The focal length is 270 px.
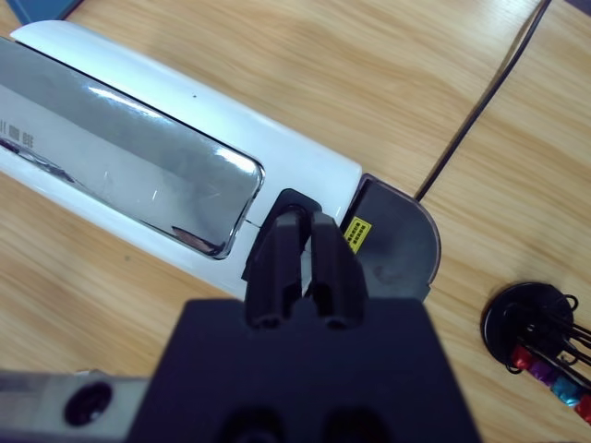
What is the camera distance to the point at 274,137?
0.430ft

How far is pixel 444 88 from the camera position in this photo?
317 mm

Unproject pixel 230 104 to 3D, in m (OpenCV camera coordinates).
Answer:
(-0.036, -0.065, 0.136)

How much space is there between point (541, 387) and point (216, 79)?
565mm

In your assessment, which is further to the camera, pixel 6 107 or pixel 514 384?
pixel 514 384

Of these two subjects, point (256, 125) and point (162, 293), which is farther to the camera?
point (162, 293)

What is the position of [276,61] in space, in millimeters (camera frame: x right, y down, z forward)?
(-32, -207, 327)

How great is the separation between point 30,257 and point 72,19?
0.32 m

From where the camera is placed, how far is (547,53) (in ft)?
1.00

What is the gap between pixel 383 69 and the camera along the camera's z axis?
32.0cm

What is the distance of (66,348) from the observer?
1.242 ft

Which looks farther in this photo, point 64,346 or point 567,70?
point 64,346

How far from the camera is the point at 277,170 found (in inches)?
4.95

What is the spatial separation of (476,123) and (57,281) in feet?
1.89

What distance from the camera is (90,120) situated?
0.13 meters

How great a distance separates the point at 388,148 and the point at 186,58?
269 mm

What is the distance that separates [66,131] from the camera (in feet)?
0.41

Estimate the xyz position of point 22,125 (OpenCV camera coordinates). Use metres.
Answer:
(-0.136, -0.053, 0.128)

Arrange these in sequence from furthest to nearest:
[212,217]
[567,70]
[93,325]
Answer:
[93,325] > [567,70] > [212,217]

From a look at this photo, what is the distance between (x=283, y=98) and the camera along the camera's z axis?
1.086 feet

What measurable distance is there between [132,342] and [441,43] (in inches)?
21.31

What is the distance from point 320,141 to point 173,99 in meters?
0.23

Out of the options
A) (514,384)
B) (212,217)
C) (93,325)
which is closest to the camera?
(212,217)
